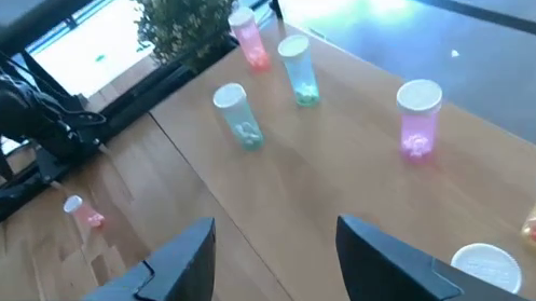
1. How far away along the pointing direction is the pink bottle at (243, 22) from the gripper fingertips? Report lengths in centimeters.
The pink bottle at (243, 22): 27.4 cm.
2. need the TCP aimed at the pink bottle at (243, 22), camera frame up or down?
In the picture, up.
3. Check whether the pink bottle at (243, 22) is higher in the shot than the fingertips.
Yes.
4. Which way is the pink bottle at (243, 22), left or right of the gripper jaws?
Left, judging by the image.
